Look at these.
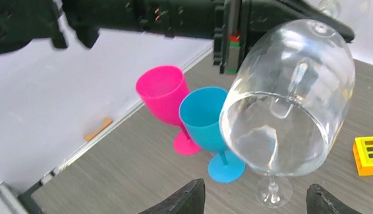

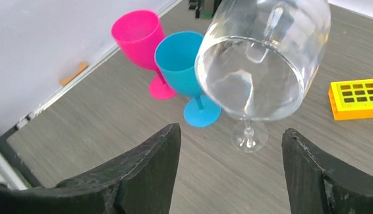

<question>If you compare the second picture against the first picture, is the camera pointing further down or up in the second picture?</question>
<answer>Down</answer>
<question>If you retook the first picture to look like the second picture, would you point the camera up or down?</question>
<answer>Down</answer>
